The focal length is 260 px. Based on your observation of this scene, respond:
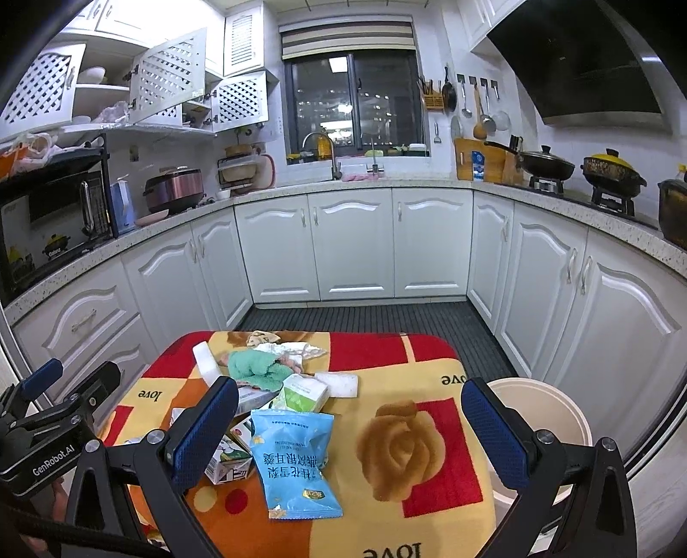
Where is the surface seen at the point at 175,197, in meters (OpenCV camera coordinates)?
(-0.831, -0.525, 1.017)

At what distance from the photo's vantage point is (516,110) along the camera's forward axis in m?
1.098

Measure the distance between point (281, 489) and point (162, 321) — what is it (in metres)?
0.897

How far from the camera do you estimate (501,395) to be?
0.424 m

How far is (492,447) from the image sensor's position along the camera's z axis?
0.074 metres

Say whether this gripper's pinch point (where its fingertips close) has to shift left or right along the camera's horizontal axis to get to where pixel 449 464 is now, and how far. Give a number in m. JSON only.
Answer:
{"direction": "right", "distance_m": 0.115}

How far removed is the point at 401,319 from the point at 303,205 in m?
0.845

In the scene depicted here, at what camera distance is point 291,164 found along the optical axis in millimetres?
1771

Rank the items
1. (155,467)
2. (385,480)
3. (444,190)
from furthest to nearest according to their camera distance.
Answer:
(444,190) → (385,480) → (155,467)

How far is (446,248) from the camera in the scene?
4.715 feet

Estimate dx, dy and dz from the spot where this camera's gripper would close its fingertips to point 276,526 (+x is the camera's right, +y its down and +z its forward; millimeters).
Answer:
(-71, 185, 61)

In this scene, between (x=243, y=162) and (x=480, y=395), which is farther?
(x=243, y=162)

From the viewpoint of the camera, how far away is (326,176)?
5.794 feet

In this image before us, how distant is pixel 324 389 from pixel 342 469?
9.9cm

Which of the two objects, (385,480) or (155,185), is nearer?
(385,480)

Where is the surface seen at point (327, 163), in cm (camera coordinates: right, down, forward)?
(-13.7, -102.7, 173.0)

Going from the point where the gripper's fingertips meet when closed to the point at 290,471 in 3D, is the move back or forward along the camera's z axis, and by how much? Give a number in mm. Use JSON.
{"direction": "forward", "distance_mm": 87}

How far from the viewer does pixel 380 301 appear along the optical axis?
164.0 centimetres

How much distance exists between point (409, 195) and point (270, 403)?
1.302 metres

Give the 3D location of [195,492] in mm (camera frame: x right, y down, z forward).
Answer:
(-176, 219, 213)

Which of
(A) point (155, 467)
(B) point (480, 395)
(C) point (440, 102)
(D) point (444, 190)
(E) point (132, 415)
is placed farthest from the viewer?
(C) point (440, 102)

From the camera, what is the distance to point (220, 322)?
1.281 m

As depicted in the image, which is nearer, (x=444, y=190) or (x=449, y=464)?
(x=449, y=464)

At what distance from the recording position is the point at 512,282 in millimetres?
970

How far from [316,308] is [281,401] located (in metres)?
1.380

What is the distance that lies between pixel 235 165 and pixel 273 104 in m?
0.580

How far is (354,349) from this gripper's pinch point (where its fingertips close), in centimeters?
32.6
